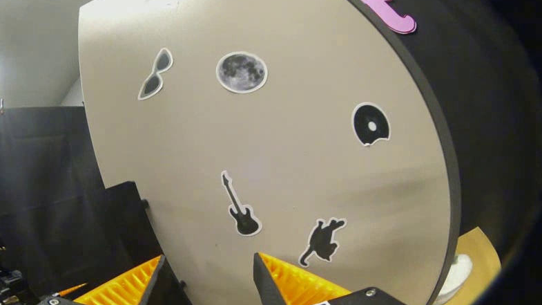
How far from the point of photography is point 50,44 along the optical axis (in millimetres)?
812

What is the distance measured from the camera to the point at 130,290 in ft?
0.250

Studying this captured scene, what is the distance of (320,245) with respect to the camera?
0.491ft

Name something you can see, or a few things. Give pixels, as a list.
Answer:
- cabinet door (287, 165)

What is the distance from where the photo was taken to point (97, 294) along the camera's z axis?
0.063m

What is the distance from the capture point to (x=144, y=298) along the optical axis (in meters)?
0.074

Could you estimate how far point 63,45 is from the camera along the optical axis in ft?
3.139

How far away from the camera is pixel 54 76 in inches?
44.43

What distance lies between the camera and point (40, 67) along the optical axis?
0.889 meters
